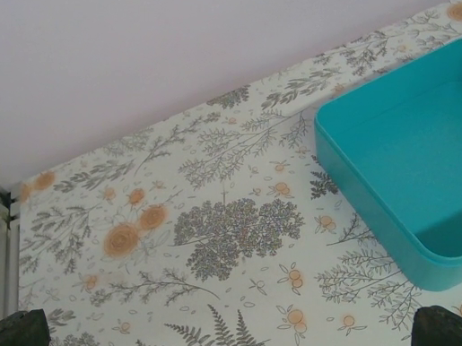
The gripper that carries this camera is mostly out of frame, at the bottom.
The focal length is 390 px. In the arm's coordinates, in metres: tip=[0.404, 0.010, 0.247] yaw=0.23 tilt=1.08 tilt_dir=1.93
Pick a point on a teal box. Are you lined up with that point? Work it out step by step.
Teal box: at (457, 146)
Where the gripper would land if lowered straight down: below the picture
Offset right in the picture: about 0.173 m
Offset up in the picture: about 0.226 m
Picture right, in the arm's axes = (cos(yaw), sin(yaw)) = (cos(0.23), sin(0.23)) = (0.974, 0.228)
Picture up, in the arm's axes = (-sin(yaw), cos(yaw)) = (-0.228, 0.974)
Move = offset right * picture right + offset up * picture up = 0.173 * (0.974, 0.228) + 0.226 * (-0.228, 0.974) = (0.117, 0.260) m
Goal = tip + move = (0.404, 0.010) + (0.117, 0.260) = (0.521, 0.270) m
Distance to move = sqrt(0.117^2 + 0.260^2) = 0.285 m
Lined up (within 0.02 m)? 0.285 >= 0.02, so no
